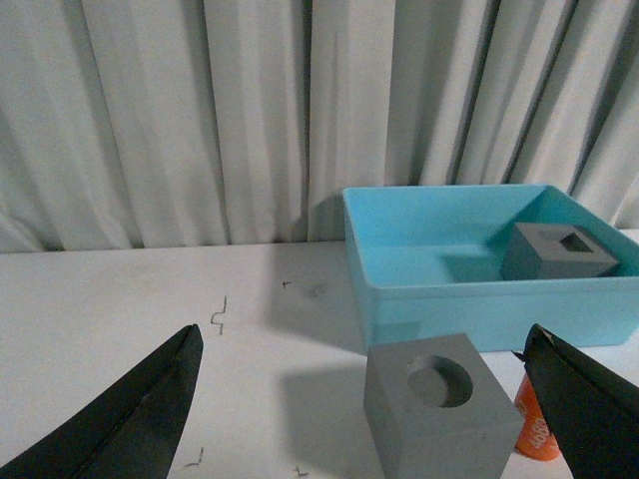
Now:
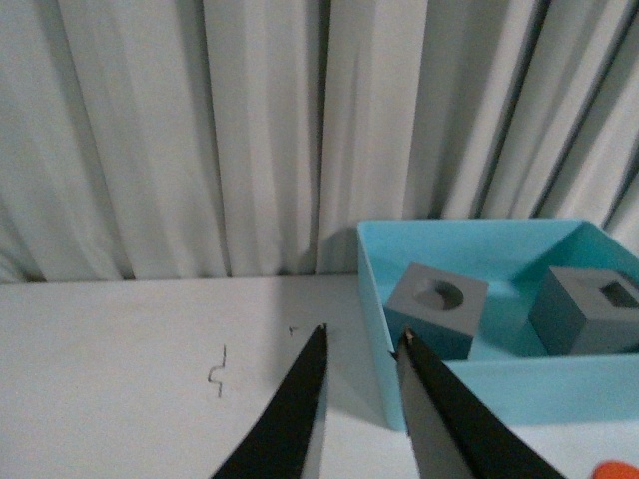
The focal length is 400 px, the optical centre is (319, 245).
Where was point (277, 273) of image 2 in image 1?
[272, 241]
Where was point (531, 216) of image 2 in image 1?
[501, 184]
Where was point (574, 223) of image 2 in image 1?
[540, 187]
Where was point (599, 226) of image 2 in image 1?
[564, 191]
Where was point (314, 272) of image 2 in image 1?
[306, 240]
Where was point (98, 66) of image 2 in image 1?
[114, 51]
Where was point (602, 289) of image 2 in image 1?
[561, 240]
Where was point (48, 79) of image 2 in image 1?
[72, 63]
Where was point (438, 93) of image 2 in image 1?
[410, 71]
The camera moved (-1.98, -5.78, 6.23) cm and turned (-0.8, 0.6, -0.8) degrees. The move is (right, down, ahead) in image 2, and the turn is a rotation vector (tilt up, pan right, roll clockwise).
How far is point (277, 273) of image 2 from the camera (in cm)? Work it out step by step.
Match in image 1: (272, 241)
Lens distortion: small
Without the rotation = (272, 241) rotated by (0.8, -0.6, 0.8) degrees = (268, 235)
Parallax in y = 235 - 273 = -38 px
Pixels from centre = 235 - 245 = -10 px
Depth = (focal length × move down - pixels from centre × move ahead) / parallax = (400 × (-5.78) - (-10) × 6.23) / (-38) = (-2312 - (-62.3)) / (-38) = -2249.7 / (-38) = 59.2 cm
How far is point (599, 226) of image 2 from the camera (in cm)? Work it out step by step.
Match in image 1: (564, 191)
Lens distortion: small
Without the rotation = (564, 191) rotated by (0.8, -0.6, 0.8) degrees = (560, 189)
Parallax in x = 560 - 599 = -39 px
Pixels from centre = 560 - 319 = 241 px
Depth = (focal length × move right - pixels from centre × move ahead) / parallax = (400 × (-1.98) - 241 × 6.23) / (-39) = (-792 - 1501.43) / (-39) = -2293.43 / (-39) = 58.8 cm
